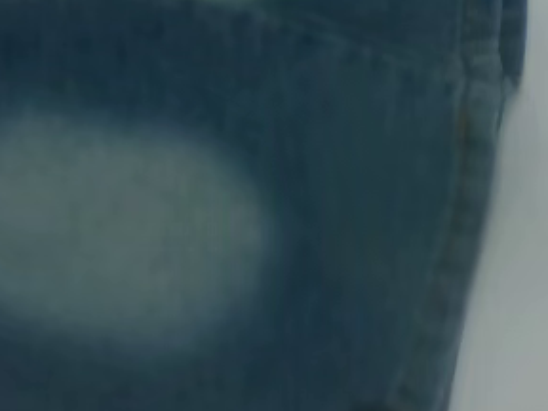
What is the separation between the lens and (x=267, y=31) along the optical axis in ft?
1.600

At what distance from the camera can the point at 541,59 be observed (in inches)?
19.83

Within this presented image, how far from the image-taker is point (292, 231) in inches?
18.13

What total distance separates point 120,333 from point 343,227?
0.097 m

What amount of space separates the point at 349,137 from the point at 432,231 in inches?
2.08

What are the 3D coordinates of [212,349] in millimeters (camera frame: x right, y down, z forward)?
(-24, 55, 441)

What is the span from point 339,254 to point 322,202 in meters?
0.024

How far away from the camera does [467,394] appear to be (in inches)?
17.56

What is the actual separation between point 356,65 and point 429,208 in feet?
0.230

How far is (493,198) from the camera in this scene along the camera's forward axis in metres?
0.475

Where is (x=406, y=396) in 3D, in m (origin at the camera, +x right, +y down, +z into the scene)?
(0.048, 0.070, 0.429)

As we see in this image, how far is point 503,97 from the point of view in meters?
0.487

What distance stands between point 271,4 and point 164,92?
64mm

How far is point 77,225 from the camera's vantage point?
0.468 metres

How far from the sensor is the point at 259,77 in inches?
18.74

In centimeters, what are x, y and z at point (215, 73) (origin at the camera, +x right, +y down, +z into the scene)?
(-2.4, -5.5, 47.9)

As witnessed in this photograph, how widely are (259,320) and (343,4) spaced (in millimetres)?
145

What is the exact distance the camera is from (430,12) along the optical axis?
0.504 m
